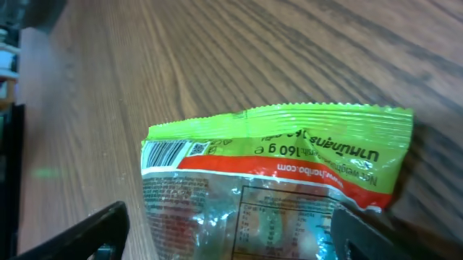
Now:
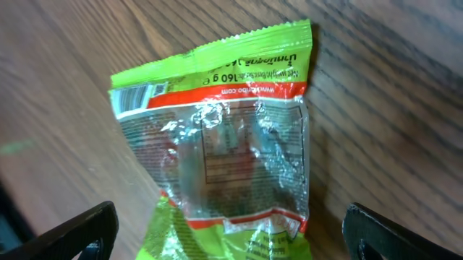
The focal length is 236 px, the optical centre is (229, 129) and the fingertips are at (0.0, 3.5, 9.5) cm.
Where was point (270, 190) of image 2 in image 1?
out of view
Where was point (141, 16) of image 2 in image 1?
[181, 79]
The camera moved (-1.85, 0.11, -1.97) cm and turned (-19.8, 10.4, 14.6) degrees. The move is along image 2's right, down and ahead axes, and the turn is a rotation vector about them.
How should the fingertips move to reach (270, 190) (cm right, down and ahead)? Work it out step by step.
Same point in image 1: out of view, so can't triangulate
Estimated depth ≈ 13.2 cm
Right of the camera = (x - centre x) × depth / focal length = (270 - 229) × 13.2 / 236 = 2.3 cm
Down from the camera = (y - centre y) × depth / focal length = (190 - 129) × 13.2 / 236 = 3.4 cm
From the fingertips = (right, down, depth) - fingertips = (2.3, 3.4, 13.2) - (0.0, 3.5, 9.5) = (2.3, -0.1, 3.7) cm
Would closing now pinch that exact spot? no
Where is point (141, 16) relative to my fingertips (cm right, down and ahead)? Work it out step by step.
Same point in image 1: (181, 79)
Lens distortion: small
Without the rotation = (181, 79) rotated by (19.8, -10.4, -14.6) degrees = (98, 1)
Shift in x = 98 - 141 = -43 px
Pixels from centre = 98 - 229 = -131 px
Depth = (focal length × move right - pixels from centre × move ahead) / shift = (236 × (-1.85) - (-131) × (-1.97)) / (-43) = (-436.6 - 258.07) / (-43) = -694.67 / (-43) = 16.2 cm
Right of the camera ≈ -6.1 cm
Down from the camera ≈ -7.9 cm
From the fingertips = (right, down, depth) - fingertips = (-6.1, -7.9, 16.2) - (0.0, 3.5, 9.5) = (-6.1, -11.4, 6.7) cm
Would closing now pinch that exact spot? no
